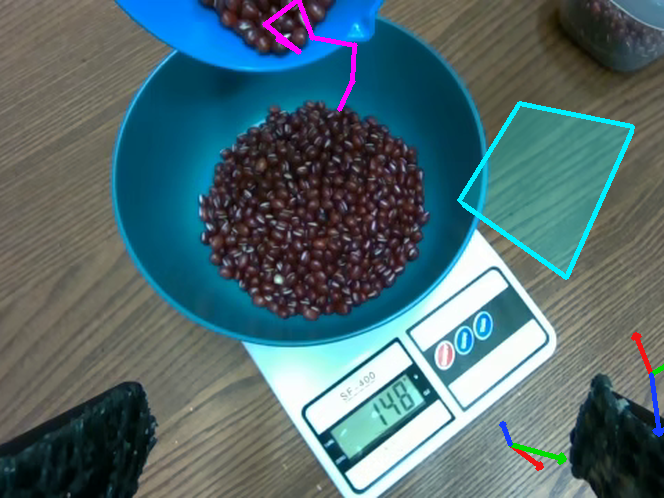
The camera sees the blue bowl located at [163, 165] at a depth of 239mm.
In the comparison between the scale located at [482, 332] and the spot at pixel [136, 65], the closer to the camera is the scale located at [482, 332].
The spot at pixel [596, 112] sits 312mm from the camera.
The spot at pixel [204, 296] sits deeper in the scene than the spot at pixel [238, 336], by 39mm.
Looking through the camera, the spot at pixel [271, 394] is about 274mm away.
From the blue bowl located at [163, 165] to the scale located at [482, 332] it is 198mm.
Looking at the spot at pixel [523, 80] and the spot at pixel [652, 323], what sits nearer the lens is the spot at pixel [652, 323].
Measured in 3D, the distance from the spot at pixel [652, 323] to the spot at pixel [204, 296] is 270mm.
